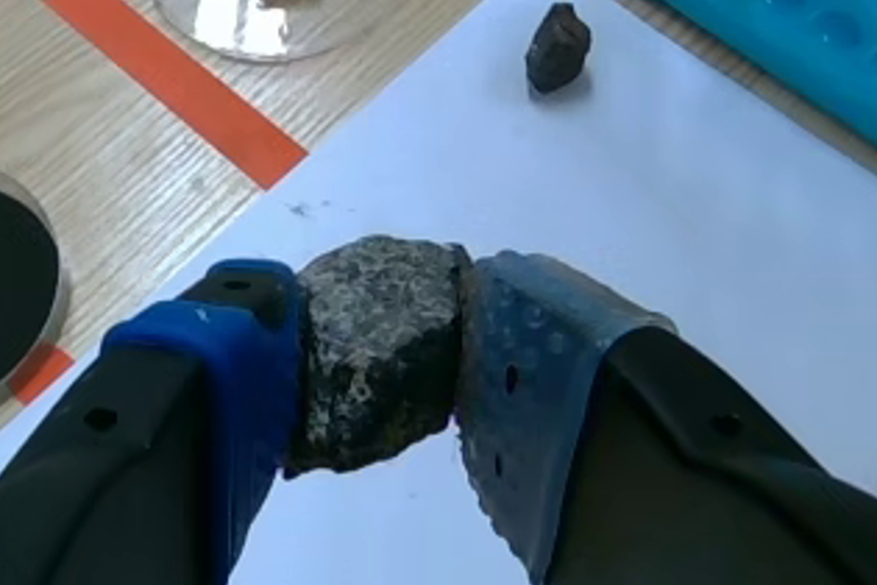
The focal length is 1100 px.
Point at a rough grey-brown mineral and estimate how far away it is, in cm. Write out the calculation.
Position in the image: (377, 346)
Endpoints: (372, 463), (386, 235)
Size in the image = √((386 - 372)² + (463 - 235)²) = 228 px
Actual size ≈ 3.0 cm
Distance = focal length · actual size / size in the image = 1100 · 3.0 / 228 = 14.5 cm
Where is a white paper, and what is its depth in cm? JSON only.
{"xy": [803, 291], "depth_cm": 32.4}
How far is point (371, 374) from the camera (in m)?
0.14
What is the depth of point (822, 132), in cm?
34.8
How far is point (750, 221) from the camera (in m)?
0.34
